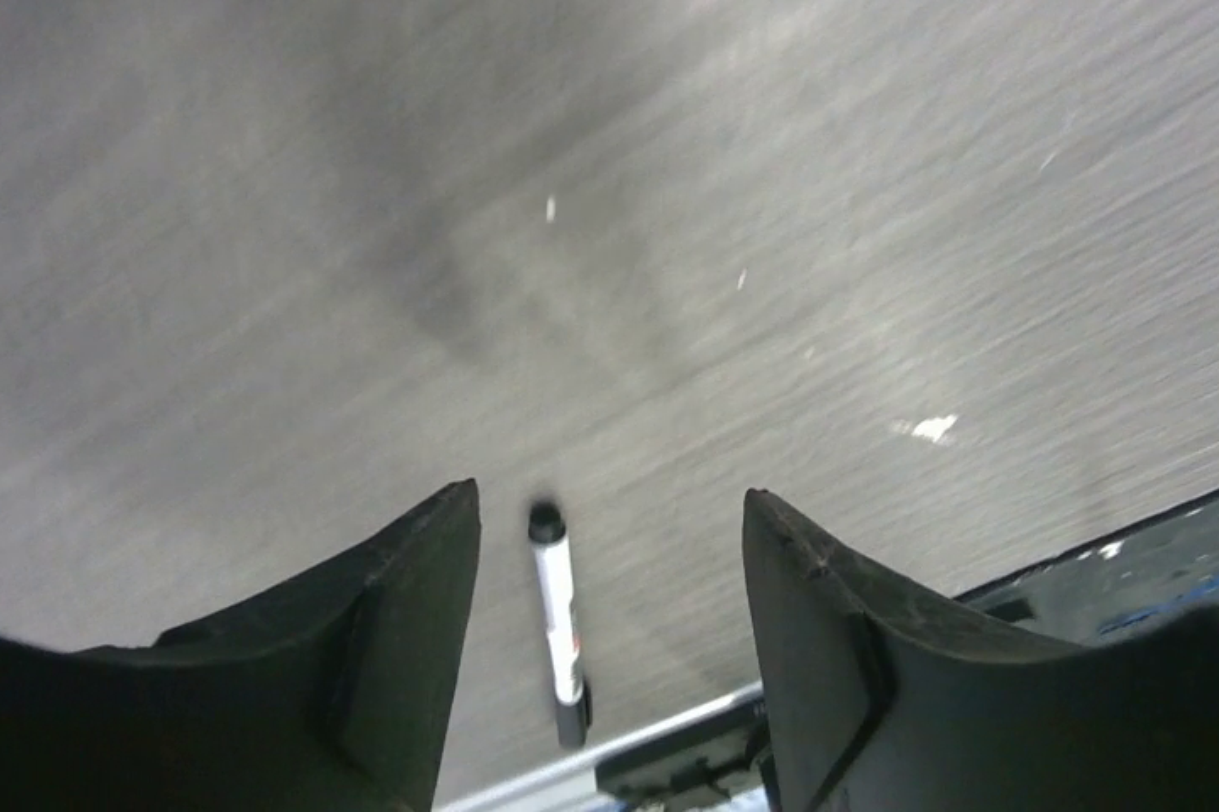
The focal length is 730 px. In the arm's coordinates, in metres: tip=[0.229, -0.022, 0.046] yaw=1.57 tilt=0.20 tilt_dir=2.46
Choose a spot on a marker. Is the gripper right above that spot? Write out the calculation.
Marker: at (544, 520)
Spot straight below the gripper: (591, 386)
Error right in the picture: about -0.014 m
Error up in the picture: about -0.048 m
Picture right, in the arm's axes = (cos(yaw), sin(yaw)) = (cos(1.57), sin(1.57)) = (0.001, 1.000)
Picture up, in the arm's axes = (-sin(yaw), cos(yaw)) = (-1.000, 0.001)
Move = error right * picture right + error up * picture up = -0.014 * (0.001, 1.000) + (-0.048) * (-1.000, 0.001) = (0.048, -0.014) m
New position = tip + move = (0.229, -0.022) + (0.048, -0.014) = (0.277, -0.036) m
Distance to move = sqrt(0.048^2 + (-0.014)^2) = 0.050 m
Lined up (within 0.02 m)? 0.050 >= 0.02, so no
